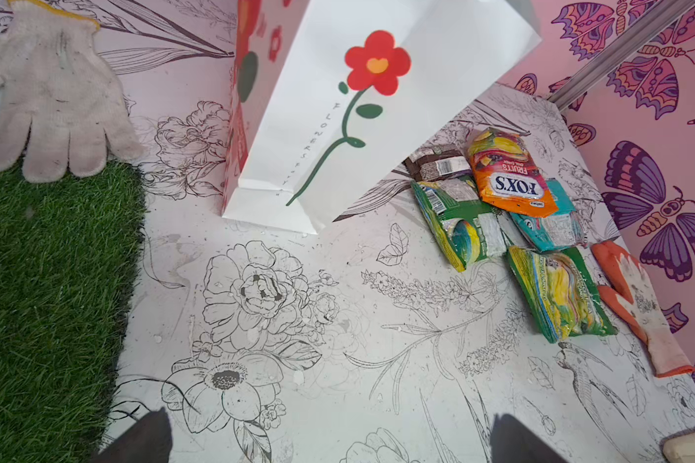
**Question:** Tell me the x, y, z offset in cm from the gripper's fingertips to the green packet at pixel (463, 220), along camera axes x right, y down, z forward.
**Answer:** (18.5, -8.0, 35.7)

